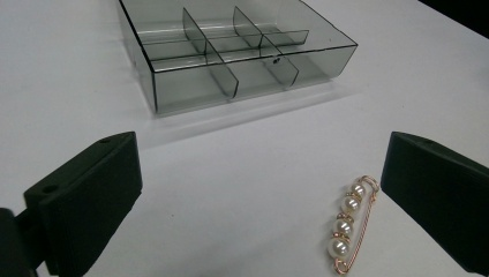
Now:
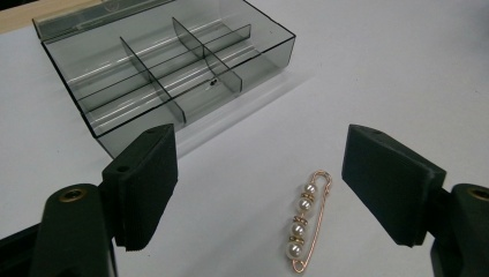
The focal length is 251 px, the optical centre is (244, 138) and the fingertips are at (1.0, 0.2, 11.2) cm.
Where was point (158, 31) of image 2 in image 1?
[217, 19]
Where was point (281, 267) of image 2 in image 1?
[321, 264]
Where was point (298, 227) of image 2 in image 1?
[344, 225]
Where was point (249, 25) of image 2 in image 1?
[307, 31]
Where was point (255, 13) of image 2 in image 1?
[317, 19]
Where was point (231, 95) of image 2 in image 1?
[279, 87]
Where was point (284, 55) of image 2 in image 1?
[339, 63]
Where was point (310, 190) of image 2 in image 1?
[358, 191]
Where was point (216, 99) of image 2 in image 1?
[264, 87]
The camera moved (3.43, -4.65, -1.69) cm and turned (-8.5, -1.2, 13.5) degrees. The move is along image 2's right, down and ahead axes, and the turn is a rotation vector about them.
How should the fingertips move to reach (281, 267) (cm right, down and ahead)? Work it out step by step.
In image 1: (321, 264)
Lens distortion: small
With the camera's turn undone = (321, 264) rotated by (8.5, 1.2, -13.5) degrees = (344, 201)
Shift in y = 201 - 267 = -66 px
Pixels from centre = 201 - 138 = 63 px
Depth = (focal length * move down - pixels from centre * move ahead) / shift = (251 * (-4.65) - 63 * (-1.69)) / (-66) = (-1167.15 - (-106.47)) / (-66) = -1060.68 / (-66) = 16.1 cm
Right of the camera = (x - centre x) * depth / focal length = (281 - 244) * 16.1 / 251 = 2.4 cm
Down from the camera = (y - centre y) * depth / focal length = (267 - 138) * 16.1 / 251 = 8.3 cm
Offset = (right, down, depth) - fingertips = (2.4, 8.3, 16.1) - (1.0, 0.2, 11.2) = (1.4, 8.1, 4.9) cm
If I closed now, would that point be between the fingertips? no
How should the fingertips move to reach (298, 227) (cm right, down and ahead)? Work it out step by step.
In image 1: (344, 225)
Lens distortion: small
With the camera's turn undone = (344, 225) rotated by (8.5, 1.2, -13.5) degrees = (360, 161)
Shift in y = 161 - 227 = -66 px
Pixels from centre = 161 - 138 = 23 px
Depth = (focal length * move down - pixels from centre * move ahead) / shift = (251 * (-4.65) - 23 * (-1.69)) / (-66) = (-1167.15 - (-38.87)) / (-66) = -1128.28 / (-66) = 17.1 cm
Right of the camera = (x - centre x) * depth / focal length = (298 - 244) * 17.1 / 251 = 3.7 cm
Down from the camera = (y - centre y) * depth / focal length = (227 - 138) * 17.1 / 251 = 6.1 cm
Offset = (right, down, depth) - fingertips = (3.7, 6.1, 17.1) - (1.0, 0.2, 11.2) = (2.7, 5.9, 5.9) cm
If I closed now, would that point be between the fingertips? no
